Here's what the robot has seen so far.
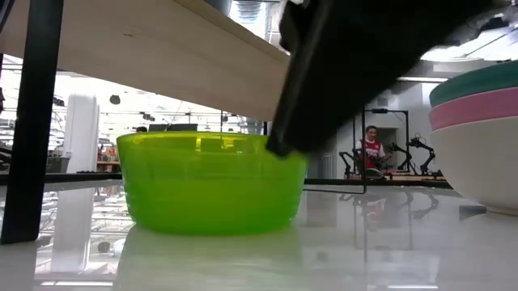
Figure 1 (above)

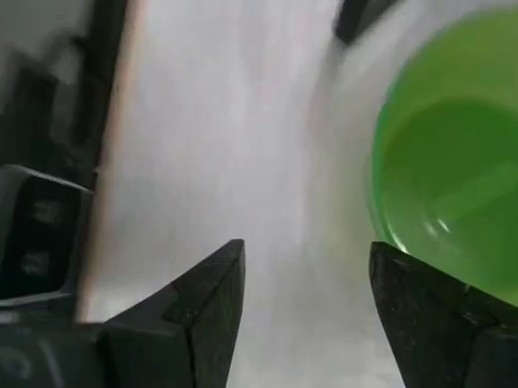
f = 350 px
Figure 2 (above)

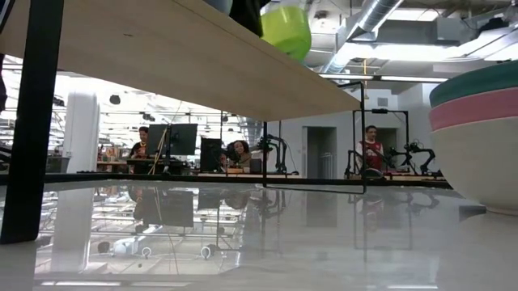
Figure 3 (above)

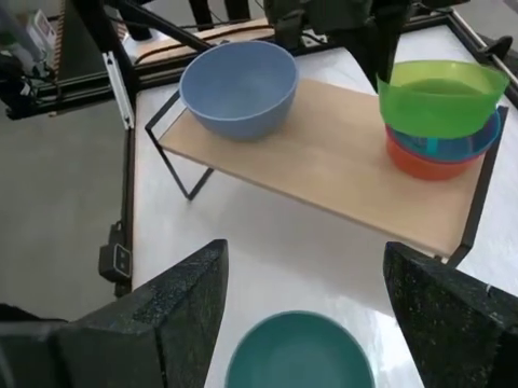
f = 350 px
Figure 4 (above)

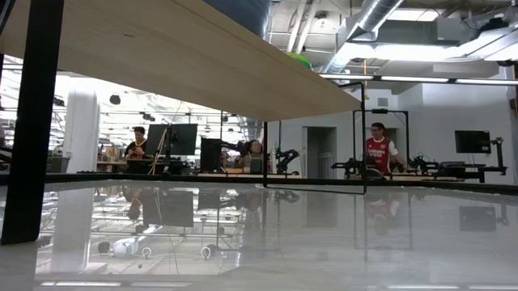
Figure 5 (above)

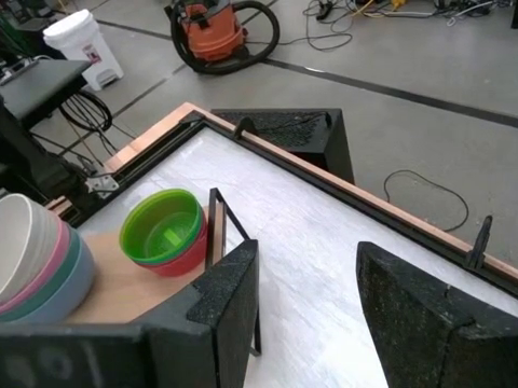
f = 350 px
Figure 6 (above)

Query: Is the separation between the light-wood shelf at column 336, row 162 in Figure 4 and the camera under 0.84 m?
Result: yes
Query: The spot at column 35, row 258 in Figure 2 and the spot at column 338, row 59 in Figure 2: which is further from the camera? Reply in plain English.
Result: It's the spot at column 338, row 59 in Figure 2.
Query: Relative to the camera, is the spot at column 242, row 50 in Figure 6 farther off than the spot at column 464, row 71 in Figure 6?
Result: yes
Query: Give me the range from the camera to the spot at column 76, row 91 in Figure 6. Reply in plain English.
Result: The camera is 1.248 m from the spot at column 76, row 91 in Figure 6.
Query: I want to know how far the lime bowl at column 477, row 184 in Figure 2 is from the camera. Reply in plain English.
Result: About 0.147 m.
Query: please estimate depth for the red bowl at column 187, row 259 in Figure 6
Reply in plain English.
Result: Maybe 0.470 m.
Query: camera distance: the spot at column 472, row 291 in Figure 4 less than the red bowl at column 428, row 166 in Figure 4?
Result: yes
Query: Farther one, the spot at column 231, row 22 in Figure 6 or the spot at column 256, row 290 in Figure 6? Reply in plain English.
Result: It would be the spot at column 231, row 22 in Figure 6.
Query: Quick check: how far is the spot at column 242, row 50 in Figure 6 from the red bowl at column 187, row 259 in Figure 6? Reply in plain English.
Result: 3.107 m or so.
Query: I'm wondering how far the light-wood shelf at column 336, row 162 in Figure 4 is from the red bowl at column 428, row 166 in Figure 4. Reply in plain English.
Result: That's roughly 0.110 m.
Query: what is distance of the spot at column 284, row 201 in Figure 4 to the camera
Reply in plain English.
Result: 0.591 m or so.
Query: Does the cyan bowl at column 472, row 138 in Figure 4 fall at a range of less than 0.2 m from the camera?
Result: no
